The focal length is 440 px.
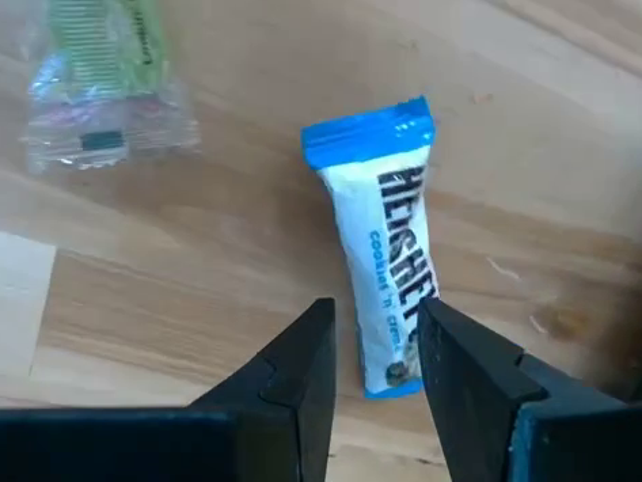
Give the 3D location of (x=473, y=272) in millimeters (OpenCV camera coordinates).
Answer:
(49, 10, 138)

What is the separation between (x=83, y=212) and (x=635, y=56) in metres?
0.16

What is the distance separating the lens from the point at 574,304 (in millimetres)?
146

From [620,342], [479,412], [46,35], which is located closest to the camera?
[479,412]

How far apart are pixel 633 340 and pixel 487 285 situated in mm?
64

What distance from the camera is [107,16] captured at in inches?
4.23

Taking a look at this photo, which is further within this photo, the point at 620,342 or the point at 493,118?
the point at 620,342

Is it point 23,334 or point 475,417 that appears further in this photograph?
point 23,334

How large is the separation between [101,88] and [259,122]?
0.04m

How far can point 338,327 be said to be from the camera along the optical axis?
140 millimetres

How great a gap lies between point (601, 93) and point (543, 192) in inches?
1.27

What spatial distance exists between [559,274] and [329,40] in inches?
4.08

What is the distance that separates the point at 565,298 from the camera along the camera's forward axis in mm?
144

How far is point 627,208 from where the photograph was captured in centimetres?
13.6

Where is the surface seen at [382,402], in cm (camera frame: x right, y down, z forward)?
(2.1, 5.6, 15.1)

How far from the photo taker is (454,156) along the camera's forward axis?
0.412ft

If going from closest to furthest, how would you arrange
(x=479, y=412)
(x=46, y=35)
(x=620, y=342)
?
(x=479, y=412) → (x=46, y=35) → (x=620, y=342)

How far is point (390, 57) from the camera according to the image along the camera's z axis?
11.5 cm

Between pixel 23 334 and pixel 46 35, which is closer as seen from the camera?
pixel 46 35

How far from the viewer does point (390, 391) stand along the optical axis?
5.31 inches

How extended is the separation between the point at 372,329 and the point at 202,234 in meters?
0.06

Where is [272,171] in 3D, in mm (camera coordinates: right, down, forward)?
(-13, -19, 123)

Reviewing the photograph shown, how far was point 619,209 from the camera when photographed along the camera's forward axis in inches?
5.35
